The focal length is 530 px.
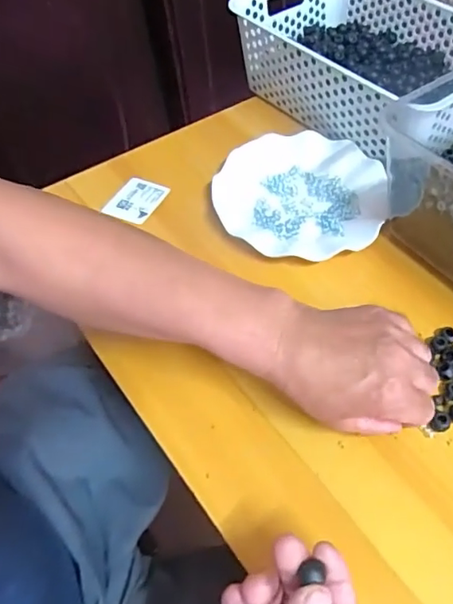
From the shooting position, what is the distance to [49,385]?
0.56 metres

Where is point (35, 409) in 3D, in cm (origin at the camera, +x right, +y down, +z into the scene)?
(-16.4, 9.3, 51.8)

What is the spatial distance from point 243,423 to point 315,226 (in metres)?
0.22

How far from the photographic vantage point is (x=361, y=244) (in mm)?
495

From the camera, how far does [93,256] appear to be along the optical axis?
0.37m

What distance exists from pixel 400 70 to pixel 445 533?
512 mm

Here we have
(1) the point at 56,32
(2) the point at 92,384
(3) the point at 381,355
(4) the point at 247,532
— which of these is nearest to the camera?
(3) the point at 381,355

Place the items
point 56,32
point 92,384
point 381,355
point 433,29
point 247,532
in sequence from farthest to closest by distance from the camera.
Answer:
point 56,32
point 433,29
point 92,384
point 247,532
point 381,355

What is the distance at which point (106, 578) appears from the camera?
1.527ft

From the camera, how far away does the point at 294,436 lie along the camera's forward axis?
0.42m

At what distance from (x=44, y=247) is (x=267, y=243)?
0.734 feet

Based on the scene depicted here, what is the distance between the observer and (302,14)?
0.68m

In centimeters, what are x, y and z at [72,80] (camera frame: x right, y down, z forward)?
(-22.6, -33.8, 81.9)

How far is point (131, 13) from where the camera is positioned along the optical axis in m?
0.78

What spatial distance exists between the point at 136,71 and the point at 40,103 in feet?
0.49

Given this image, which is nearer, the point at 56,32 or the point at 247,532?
the point at 247,532

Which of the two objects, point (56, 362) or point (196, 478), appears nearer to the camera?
point (196, 478)

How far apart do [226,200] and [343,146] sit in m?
0.15

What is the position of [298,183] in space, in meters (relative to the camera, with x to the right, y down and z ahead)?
(0.083, -0.133, 0.571)

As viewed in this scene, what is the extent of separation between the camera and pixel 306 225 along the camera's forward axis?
532 mm

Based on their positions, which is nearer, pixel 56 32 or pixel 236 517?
pixel 236 517

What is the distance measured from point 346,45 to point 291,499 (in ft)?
1.86

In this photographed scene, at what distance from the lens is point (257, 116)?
657 mm
